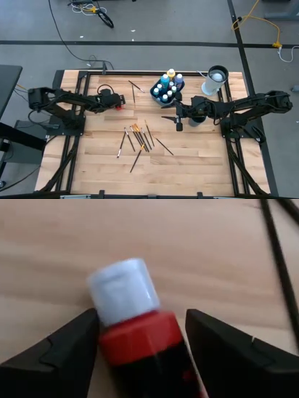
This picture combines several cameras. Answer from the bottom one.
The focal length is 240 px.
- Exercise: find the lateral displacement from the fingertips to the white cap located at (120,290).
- 11 mm left
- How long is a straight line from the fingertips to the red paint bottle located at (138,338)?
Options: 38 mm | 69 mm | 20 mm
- 20 mm
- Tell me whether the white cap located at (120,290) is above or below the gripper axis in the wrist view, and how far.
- 19 mm up
